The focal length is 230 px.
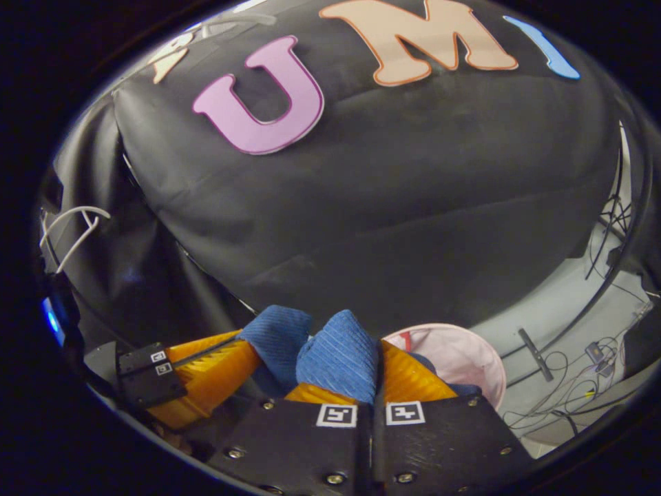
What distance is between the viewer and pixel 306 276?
59.3 centimetres

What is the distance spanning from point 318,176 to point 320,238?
0.166 m

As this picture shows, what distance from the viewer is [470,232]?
1.461ft

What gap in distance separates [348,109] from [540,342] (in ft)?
3.653

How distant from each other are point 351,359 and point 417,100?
454 mm

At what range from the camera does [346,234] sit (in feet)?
1.674

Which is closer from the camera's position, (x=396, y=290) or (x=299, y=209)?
(x=299, y=209)

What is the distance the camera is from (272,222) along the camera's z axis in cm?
52.6

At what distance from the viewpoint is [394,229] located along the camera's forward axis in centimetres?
48.1

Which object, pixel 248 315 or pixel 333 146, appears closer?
pixel 333 146

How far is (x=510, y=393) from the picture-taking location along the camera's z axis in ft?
1.466

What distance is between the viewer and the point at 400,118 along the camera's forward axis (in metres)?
0.335

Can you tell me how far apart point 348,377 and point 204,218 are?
568 millimetres

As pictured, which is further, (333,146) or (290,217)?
(290,217)

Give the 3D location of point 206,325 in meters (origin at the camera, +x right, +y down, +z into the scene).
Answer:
(-0.422, 0.279, 0.605)

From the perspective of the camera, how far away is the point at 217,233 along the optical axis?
0.531 m

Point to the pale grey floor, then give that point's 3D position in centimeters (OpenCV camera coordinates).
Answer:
[545,310], at (90.8, 30.9, 56.4)

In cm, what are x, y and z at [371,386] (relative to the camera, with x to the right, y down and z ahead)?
(1.6, 7.2, 8.1)
